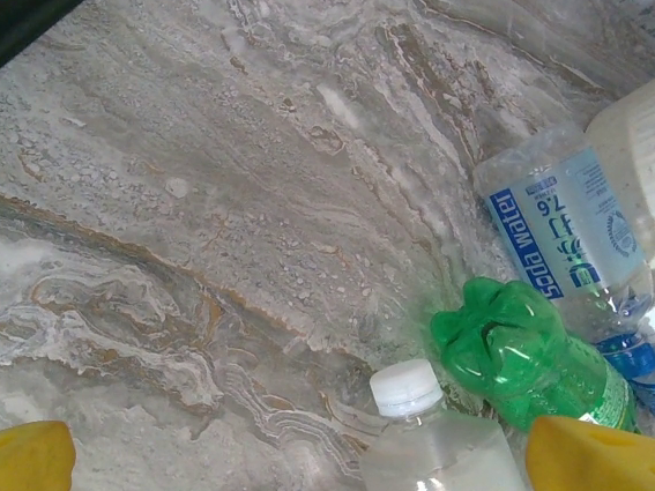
(1) In a horizontally flipped print of this photo, which half, left or right, should you tell a friend to check for the green bottle located at <507, 348>?
Solution: Left.
(2) Which way in the image would the white-capped bottle located at <448, 490> need to slide to cover the blue-labelled bottle located at <551, 199>, right or left?
Solution: Right.
(3) Is the blue-labelled bottle located at <551, 199> most distant from the left or right edge of the photo?
Solution: Left.
(4) If y coordinates were measured upward from the bottom edge of the photo, which of the green bottle located at <507, 348> or the blue-labelled bottle located at <551, 199> would have the smaller y?
Solution: The green bottle.
(5) Would telling the robot to swing its gripper leftward in the camera frame send it away from it or toward it, with respect to the green bottle located at <507, 348>?
Solution: Away from it.
(6) If the left and right halves of the photo were swapped, would the white-capped bottle located at <448, 490> end up in the left half?
Solution: Yes.
